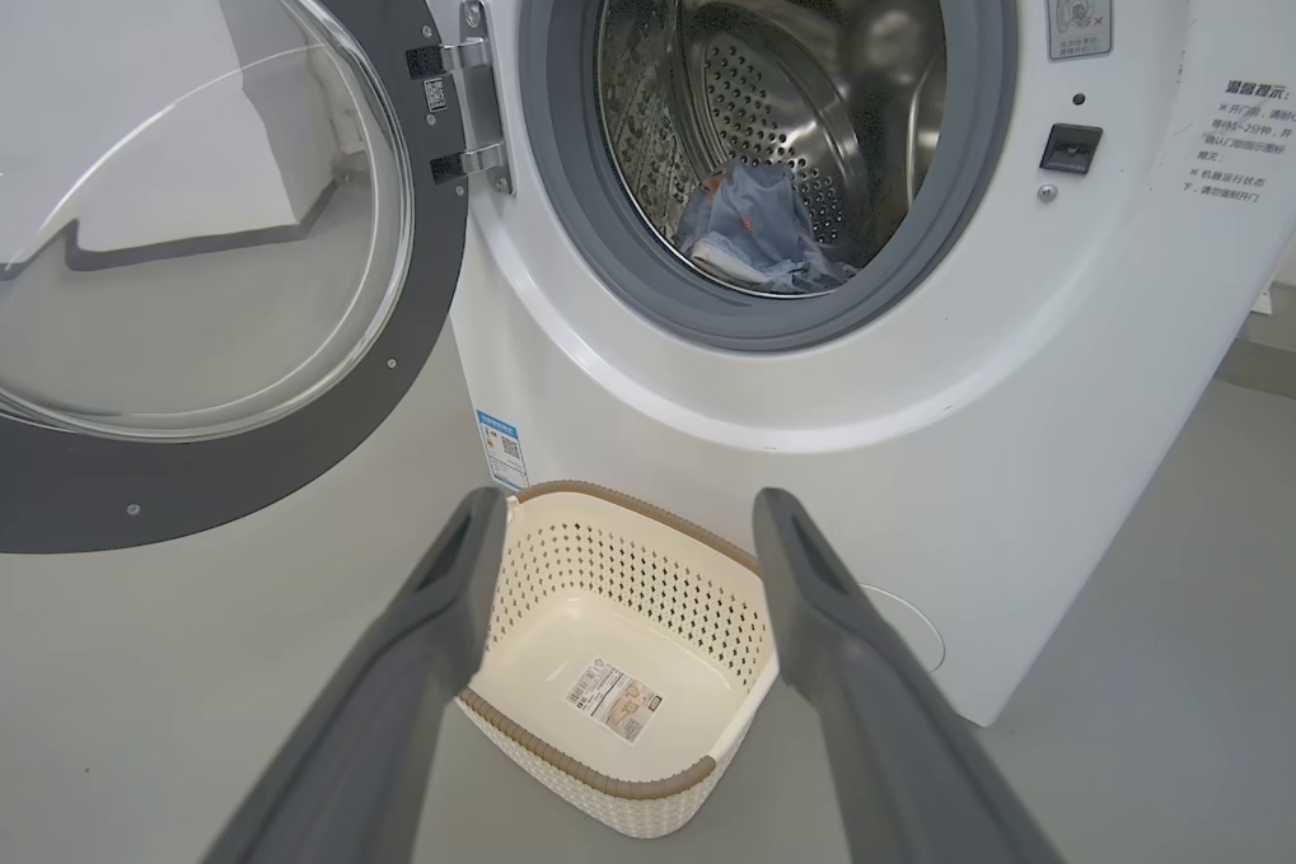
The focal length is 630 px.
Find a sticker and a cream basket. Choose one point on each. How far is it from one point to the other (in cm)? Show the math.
Sticker: at (612, 696), depth ≈ 53.7 cm
Cream basket: at (628, 592), depth ≈ 60.4 cm
Offset across the image ≈ 7.2 cm
Depth offset = 60.4 - 53.7 = 6.7 cm
Distance = sqrt(offset across the image^2 + depth offset^2) = sqrt(7.2^2 + 6.7^2) = 9.8 cm
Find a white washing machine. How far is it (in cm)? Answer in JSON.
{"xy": [159, 149], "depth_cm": 34.0}
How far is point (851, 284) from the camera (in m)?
0.37
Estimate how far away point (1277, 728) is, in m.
0.47
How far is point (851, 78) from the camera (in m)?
0.61
